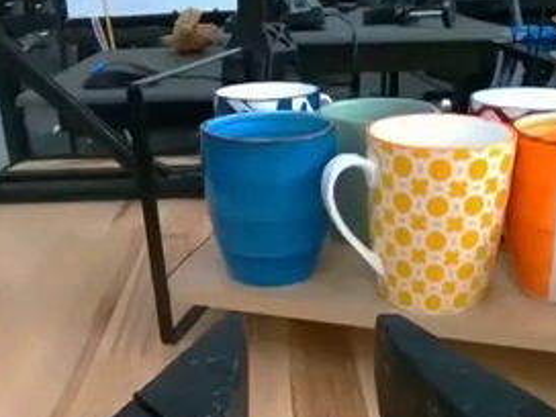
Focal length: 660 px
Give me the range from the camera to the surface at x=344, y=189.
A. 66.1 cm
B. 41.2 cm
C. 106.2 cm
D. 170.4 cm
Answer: B
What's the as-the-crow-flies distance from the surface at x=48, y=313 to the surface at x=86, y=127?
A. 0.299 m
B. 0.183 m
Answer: A
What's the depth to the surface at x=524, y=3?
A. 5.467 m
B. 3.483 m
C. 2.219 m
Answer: B
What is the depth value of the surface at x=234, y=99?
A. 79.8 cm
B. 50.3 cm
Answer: B
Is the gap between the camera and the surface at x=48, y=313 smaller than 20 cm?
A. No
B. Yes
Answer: A
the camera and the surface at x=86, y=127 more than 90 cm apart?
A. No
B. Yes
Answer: A
